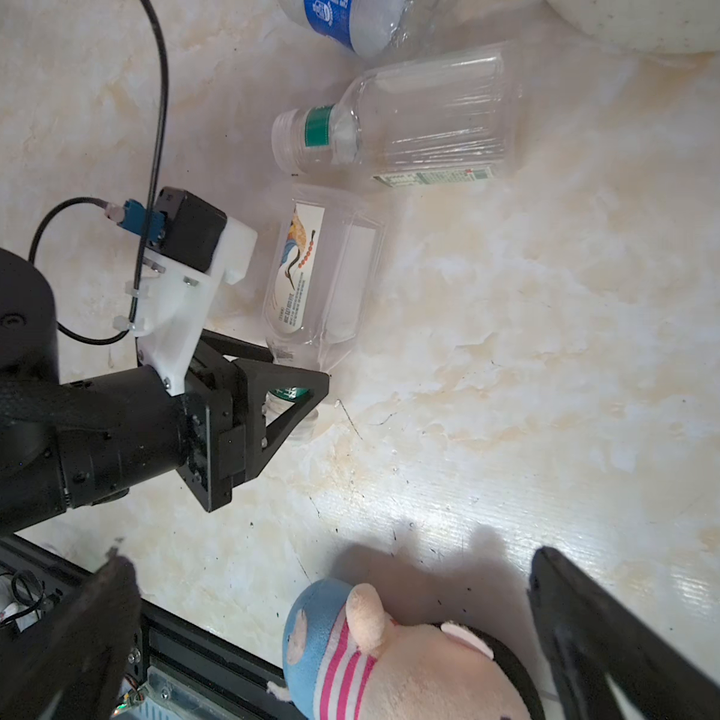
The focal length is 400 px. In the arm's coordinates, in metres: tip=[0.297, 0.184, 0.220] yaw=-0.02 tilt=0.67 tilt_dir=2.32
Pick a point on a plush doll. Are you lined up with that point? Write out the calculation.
Plush doll: at (367, 668)
Where the gripper would land, going straight down: (473, 417)
Offset right in the image ≈ -0.055 m
Offset up in the image ≈ -0.145 m
Image right, in the arm's axes = (cos(yaw), sin(yaw)) = (cos(-0.02), sin(-0.02)) = (1.000, -0.020)
Image up, in the arm's axes = (-sin(yaw), cos(yaw)) = (0.020, 1.000)
Move = offset right × image right + offset up × image up = -0.055 × (1.000, -0.020) + (-0.145) × (0.020, 1.000) = (-0.058, -0.144) m
New position = tip + move = (0.297, 0.184) + (-0.058, -0.144) = (0.239, 0.040) m
Length of the move = √((-0.058)² + (-0.144)²) = 0.155 m
Lined up (within 0.02 m)? 0.155 ≥ 0.02, so no
